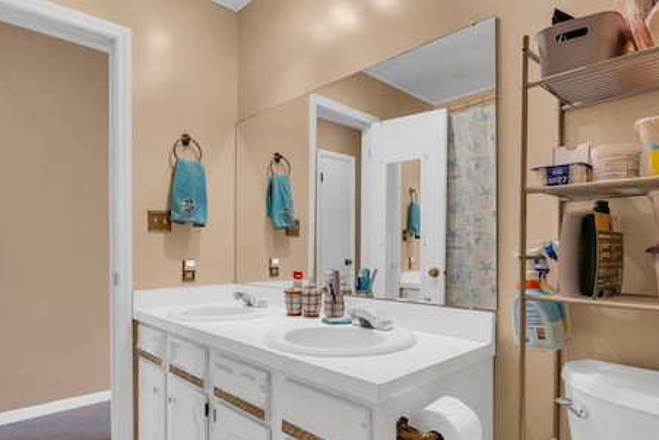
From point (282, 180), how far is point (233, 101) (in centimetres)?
69

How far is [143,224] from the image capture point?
7.45 ft

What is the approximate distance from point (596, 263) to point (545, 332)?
0.24m

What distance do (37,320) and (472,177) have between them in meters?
2.89

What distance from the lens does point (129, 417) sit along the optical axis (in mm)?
2199

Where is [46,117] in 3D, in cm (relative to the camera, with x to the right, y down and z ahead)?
(-189, -68, 296)

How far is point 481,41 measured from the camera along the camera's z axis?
1510mm

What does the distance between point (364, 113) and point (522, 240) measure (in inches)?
38.8

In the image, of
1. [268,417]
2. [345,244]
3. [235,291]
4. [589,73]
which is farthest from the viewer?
[235,291]

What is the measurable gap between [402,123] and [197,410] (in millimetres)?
1383

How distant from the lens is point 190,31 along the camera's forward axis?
252 cm

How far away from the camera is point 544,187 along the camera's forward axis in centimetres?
108

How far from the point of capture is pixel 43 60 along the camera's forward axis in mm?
2956

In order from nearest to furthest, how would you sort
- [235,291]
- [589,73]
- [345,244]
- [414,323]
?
[589,73]
[414,323]
[345,244]
[235,291]

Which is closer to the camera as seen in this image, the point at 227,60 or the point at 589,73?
the point at 589,73

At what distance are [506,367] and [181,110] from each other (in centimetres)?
206

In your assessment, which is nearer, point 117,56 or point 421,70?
point 421,70

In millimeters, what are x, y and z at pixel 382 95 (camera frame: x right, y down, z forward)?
(217, -507, 1832)

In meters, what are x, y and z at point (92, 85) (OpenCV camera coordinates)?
(-1.69, -0.95, 3.18)

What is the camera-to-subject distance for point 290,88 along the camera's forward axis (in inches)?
92.1

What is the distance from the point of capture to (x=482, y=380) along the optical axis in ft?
4.54

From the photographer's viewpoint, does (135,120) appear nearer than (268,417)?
No

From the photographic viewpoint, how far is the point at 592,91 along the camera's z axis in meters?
1.21
